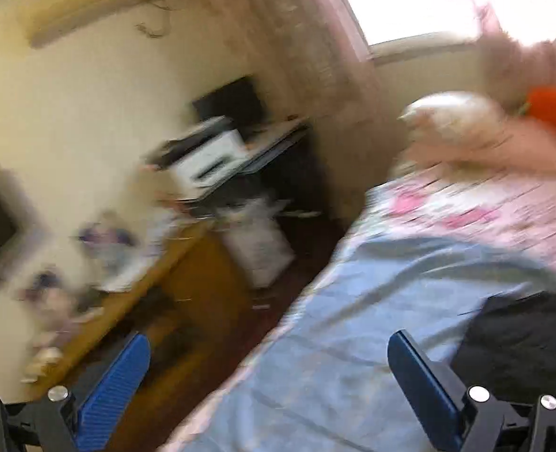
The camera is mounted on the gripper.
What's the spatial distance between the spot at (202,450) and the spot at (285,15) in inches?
~67.8in
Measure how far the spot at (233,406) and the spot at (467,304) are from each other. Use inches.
~21.8in
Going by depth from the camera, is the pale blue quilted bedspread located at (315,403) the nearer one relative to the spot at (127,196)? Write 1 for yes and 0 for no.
1
